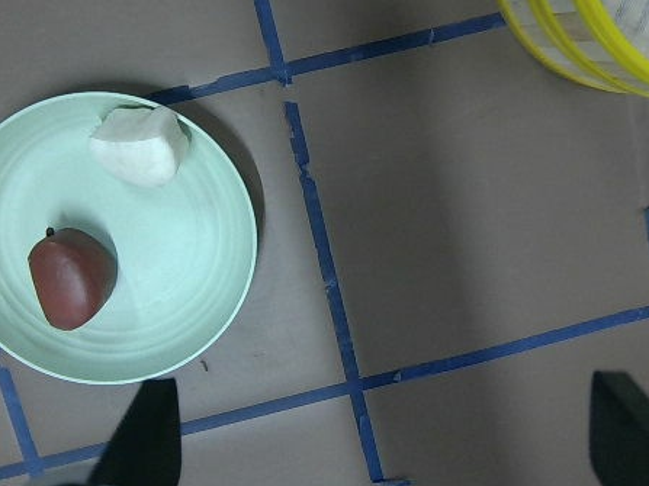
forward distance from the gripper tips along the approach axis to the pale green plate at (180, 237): 30.2 cm
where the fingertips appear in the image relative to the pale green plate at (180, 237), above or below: below
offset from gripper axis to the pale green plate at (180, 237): 11.6 cm to the left, then 3.5 cm down
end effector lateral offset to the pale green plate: 11.6 cm to the left
